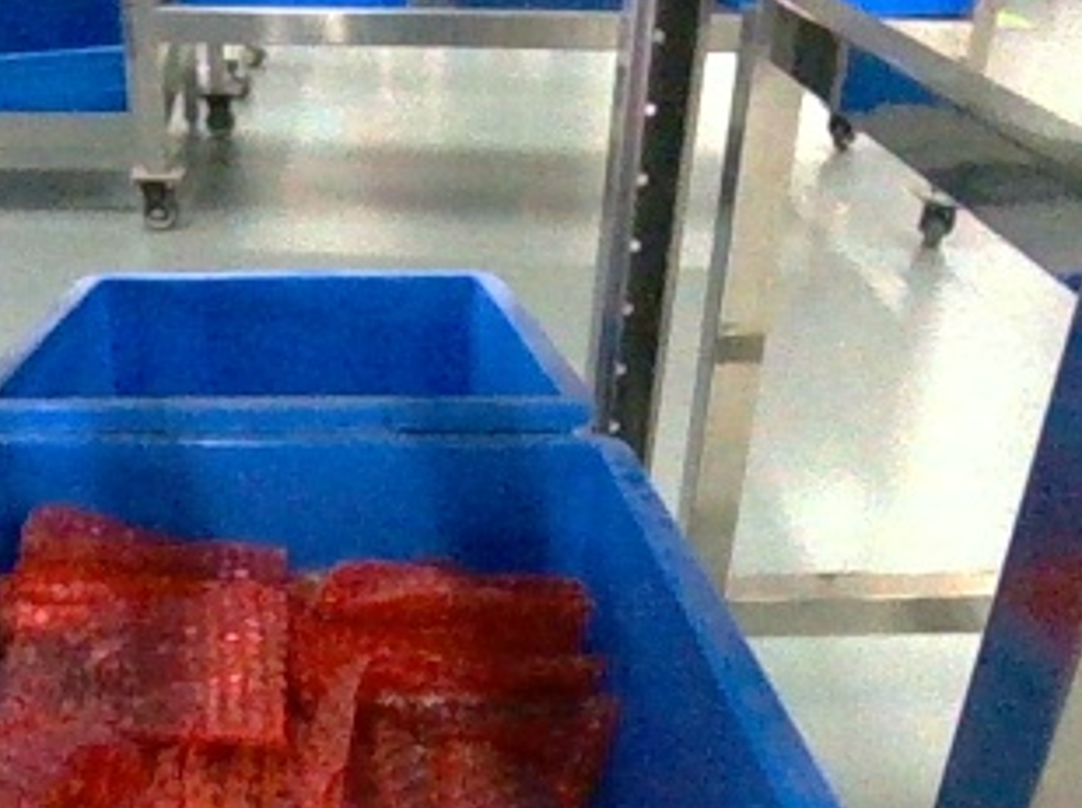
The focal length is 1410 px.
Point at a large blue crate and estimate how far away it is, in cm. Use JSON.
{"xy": [414, 348], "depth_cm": 119.7}
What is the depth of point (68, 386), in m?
0.981
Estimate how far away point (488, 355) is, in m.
1.072
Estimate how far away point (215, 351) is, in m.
1.195
